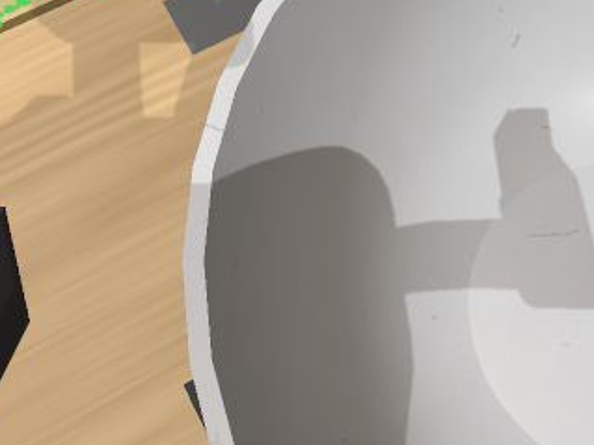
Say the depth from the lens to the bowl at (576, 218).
17.9 cm.
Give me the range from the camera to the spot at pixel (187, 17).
20.2 cm.
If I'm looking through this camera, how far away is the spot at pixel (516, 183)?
18.1 cm.
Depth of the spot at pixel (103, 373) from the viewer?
17.7 cm.
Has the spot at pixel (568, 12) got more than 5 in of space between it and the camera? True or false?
True.
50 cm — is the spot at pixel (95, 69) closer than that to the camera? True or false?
True.
